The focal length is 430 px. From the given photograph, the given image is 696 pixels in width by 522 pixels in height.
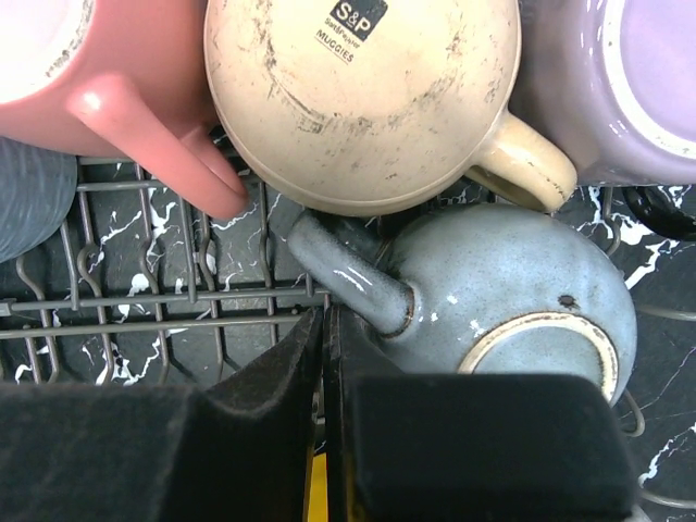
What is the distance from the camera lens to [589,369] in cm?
12.9

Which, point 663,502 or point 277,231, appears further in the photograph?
point 663,502

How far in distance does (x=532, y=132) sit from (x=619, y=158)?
26 millimetres

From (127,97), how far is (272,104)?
36mm

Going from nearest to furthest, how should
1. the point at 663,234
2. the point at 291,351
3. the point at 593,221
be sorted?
the point at 291,351 < the point at 663,234 < the point at 593,221

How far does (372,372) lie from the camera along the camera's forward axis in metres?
0.08

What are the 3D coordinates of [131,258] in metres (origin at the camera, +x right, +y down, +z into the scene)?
(-0.111, -0.003, 0.216)

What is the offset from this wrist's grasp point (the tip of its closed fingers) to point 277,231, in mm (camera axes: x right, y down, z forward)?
(-28, -34, 66)

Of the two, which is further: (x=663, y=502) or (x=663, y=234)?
(x=663, y=502)

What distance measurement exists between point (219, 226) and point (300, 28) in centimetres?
12.8

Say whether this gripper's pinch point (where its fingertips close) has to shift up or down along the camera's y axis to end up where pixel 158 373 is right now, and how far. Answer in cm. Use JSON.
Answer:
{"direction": "down", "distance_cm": 4.2}

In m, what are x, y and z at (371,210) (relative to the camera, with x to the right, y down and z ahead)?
(0.007, -0.018, 0.138)

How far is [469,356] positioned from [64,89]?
0.12 meters

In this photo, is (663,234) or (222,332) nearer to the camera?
(663,234)

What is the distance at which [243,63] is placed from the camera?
10.8 cm

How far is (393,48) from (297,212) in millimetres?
117

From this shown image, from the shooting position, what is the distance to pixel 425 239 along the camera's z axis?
0.14m

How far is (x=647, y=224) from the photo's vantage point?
191 mm

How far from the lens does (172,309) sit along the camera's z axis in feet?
0.73

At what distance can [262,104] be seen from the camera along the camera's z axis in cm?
11.1

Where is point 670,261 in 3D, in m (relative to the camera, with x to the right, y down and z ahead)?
(0.170, -0.002, 0.224)

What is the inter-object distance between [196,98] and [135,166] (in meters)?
0.08

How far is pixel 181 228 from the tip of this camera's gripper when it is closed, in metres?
0.10

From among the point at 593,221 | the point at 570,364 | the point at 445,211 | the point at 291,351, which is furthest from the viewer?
the point at 593,221

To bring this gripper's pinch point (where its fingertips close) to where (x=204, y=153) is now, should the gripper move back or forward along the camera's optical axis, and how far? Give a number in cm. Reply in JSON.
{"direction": "forward", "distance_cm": 2.5}

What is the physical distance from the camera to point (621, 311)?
0.13 metres

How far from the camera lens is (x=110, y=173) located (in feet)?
0.68
